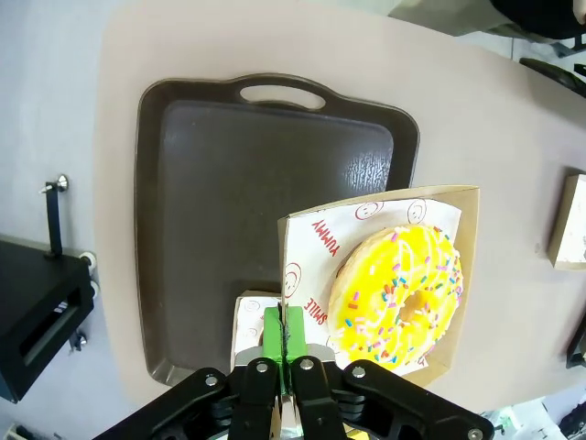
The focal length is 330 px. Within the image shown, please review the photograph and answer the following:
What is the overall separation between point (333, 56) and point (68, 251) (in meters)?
1.44

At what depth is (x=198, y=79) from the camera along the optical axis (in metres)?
0.32

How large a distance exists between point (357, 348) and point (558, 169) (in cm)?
42.5

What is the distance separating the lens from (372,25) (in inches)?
12.00

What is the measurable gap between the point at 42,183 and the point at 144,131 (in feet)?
4.14

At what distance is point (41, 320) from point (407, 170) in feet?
3.94

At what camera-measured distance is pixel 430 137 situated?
1.129ft

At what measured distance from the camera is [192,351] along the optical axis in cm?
41.5

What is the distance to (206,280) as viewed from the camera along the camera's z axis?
381mm

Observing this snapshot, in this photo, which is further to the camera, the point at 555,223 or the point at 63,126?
the point at 63,126

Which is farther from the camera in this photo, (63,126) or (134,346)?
(63,126)

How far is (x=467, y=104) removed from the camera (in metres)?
0.33

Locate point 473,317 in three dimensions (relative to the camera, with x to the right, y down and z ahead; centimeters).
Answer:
(26.7, 13.7, 42.5)

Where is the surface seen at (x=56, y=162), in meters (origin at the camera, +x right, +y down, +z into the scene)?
(-0.992, -0.259, 1.131)

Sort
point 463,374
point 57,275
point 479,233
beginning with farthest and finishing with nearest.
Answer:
point 57,275
point 463,374
point 479,233

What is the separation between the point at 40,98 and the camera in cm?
104.3

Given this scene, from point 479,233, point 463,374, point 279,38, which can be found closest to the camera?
point 279,38

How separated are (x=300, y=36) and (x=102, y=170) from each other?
26.7 cm

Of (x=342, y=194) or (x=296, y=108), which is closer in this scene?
(x=296, y=108)

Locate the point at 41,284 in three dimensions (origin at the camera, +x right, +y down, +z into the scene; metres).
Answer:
(-0.931, 0.224, 0.969)

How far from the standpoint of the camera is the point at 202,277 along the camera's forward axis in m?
0.38

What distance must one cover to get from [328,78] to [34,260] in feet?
4.62

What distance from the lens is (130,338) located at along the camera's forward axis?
0.41m
